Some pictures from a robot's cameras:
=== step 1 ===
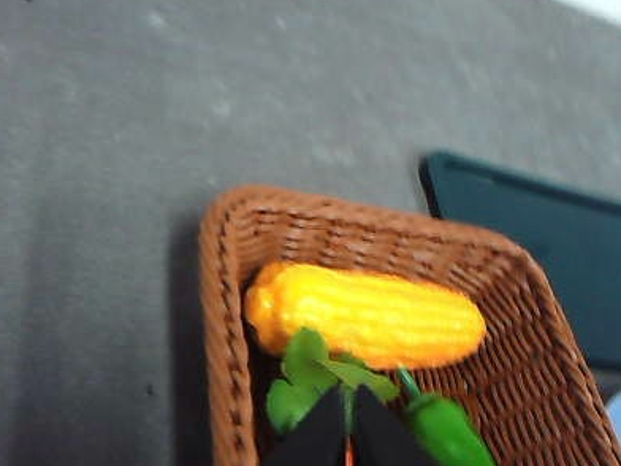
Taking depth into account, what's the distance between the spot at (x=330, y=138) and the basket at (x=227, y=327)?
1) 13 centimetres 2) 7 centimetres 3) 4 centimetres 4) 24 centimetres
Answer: 4)
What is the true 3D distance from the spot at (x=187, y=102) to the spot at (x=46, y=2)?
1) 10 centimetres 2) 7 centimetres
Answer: 1)
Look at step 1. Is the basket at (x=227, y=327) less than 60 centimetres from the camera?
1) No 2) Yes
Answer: 2)
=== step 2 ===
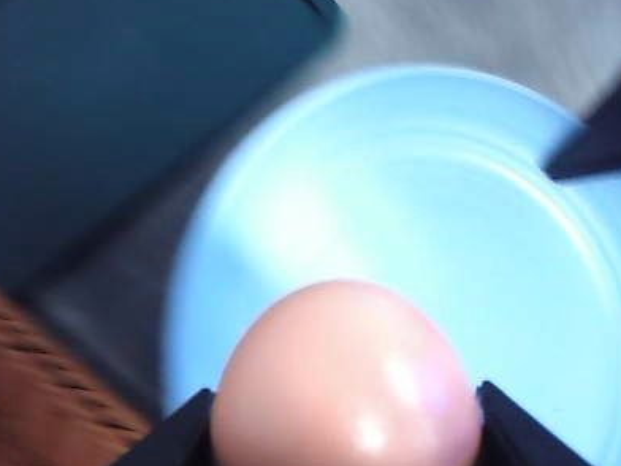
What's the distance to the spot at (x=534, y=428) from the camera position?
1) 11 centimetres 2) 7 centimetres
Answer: 1)
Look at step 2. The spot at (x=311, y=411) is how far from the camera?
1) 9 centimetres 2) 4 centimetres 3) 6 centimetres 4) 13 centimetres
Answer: 1)
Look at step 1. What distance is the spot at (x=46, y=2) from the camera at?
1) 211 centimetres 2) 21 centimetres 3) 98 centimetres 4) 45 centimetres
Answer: 4)
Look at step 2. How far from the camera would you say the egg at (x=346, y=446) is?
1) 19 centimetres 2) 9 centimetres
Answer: 2)
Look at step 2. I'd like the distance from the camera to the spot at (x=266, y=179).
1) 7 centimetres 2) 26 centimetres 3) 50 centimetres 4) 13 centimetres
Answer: 2)
